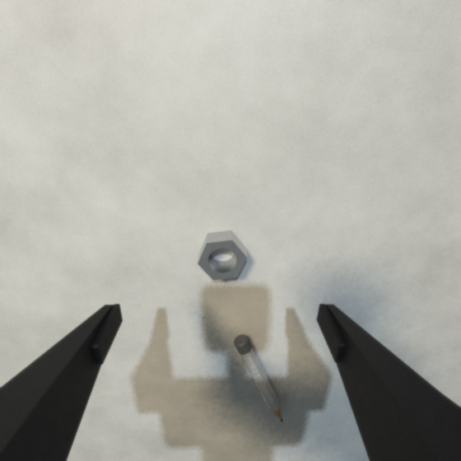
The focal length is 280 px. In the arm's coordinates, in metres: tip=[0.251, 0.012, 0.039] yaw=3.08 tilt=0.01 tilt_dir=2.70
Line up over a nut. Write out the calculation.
Nut: pixel (222, 266)
Where the gripper would land: (220, 241)
Gap right in the image ~ 0.001 m
Gap up in the image ~ -0.015 m
Image right, in the arm's axes = (cos(yaw), sin(yaw)) = (cos(3.08), sin(3.08)) = (-0.998, 0.062)
Image up, in the arm's axes = (-sin(yaw), cos(yaw)) = (-0.062, -0.998)
Move = gap right * image right + gap up * image up = 0.001 * (-0.998, 0.062) + (-0.015) * (-0.062, -0.998) = (0.000, 0.015) m
Target = tip + move = (0.251, 0.012) + (0.000, 0.015) = (0.251, 0.027) m
Distance to move = sqrt(0.000**2 + 0.015**2) = 0.015 m
Lined up before moving (within 0.02 m)? 0.015 < 0.02, so yes
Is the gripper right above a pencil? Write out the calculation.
Pencil: pixel (258, 374)
Where the gripper would land: (220, 241)
Gap right in the image ~ 0.029 m
Gap up in the image ~ -0.107 m
Image right, in the arm's axes = (cos(yaw), sin(yaw)) = (cos(3.08), sin(3.08)) = (-0.998, 0.062)
Image up, in the arm's axes = (-sin(yaw), cos(yaw)) = (-0.062, -0.998)
Move = gap right * image right + gap up * image up = 0.029 * (-0.998, 0.062) + (-0.107) * (-0.062, -0.998) = (-0.022, 0.109) m
Target = tip + move = (0.251, 0.012) + (-0.022, 0.109) = (0.229, 0.121) m
Distance to move = sqrt((-0.022)**2 + 0.109**2) = 0.111 m
Lined up (within 0.02 m)? 0.111 >= 0.02, so no
